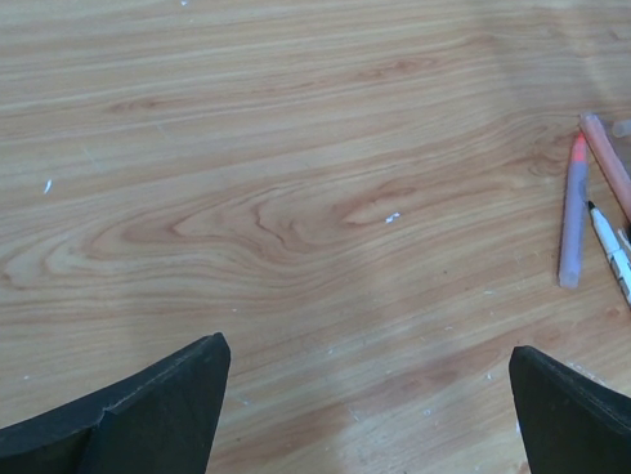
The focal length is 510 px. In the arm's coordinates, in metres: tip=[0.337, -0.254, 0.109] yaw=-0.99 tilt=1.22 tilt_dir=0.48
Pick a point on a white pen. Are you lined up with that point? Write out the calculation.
White pen: pixel (623, 271)
Going straight down, the gripper lands at: (314, 392)
Error right in the image ≈ 0.179 m
Error up in the image ≈ 0.079 m
Image right, in the arm's axes = (cos(yaw), sin(yaw)) = (cos(-0.99), sin(-0.99)) = (0.549, -0.836)
Image up, in the arm's axes = (-sin(yaw), cos(yaw)) = (0.836, 0.549)
Move = error right × image right + error up × image up = 0.179 × (0.549, -0.836) + 0.079 × (0.836, 0.549) = (0.164, -0.106) m
Target = tip + move = (0.337, -0.254) + (0.164, -0.106) = (0.501, -0.360) m
Distance to move = √(0.164² + (-0.106)²) = 0.195 m
Lined up (within 0.02 m)? 0.195 ≥ 0.02, so no
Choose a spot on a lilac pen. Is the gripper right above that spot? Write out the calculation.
Lilac pen: pixel (577, 169)
Going straight down, the gripper lands at: (314, 392)
Error right in the image ≈ 0.150 m
Error up in the image ≈ 0.139 m
Image right, in the arm's axes = (cos(yaw), sin(yaw)) = (cos(-0.99), sin(-0.99)) = (0.549, -0.836)
Image up, in the arm's axes = (-sin(yaw), cos(yaw)) = (0.836, 0.549)
Move = error right × image right + error up × image up = 0.150 × (0.549, -0.836) + 0.139 × (0.836, 0.549) = (0.199, -0.049) m
Target = tip + move = (0.337, -0.254) + (0.199, -0.049) = (0.536, -0.303) m
Distance to move = √(0.199² + (-0.049)²) = 0.205 m
Lined up (within 0.02 m)? 0.205 ≥ 0.02, so no
